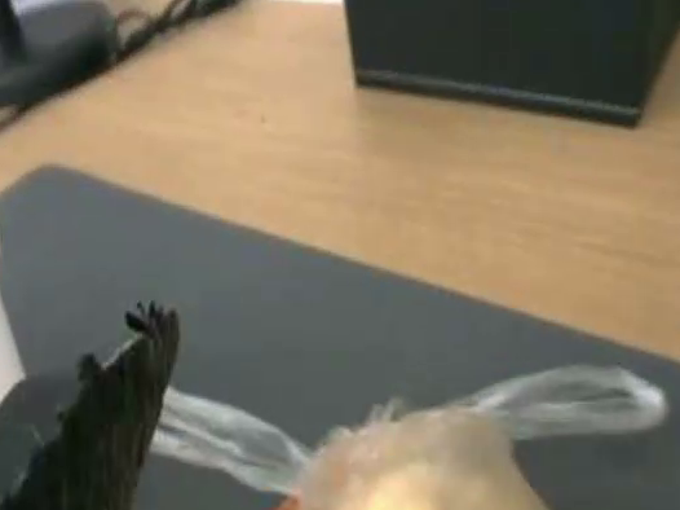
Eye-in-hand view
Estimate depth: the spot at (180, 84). 468 mm
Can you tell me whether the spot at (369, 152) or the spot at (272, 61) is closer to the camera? the spot at (369, 152)
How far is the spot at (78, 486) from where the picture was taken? 91 mm
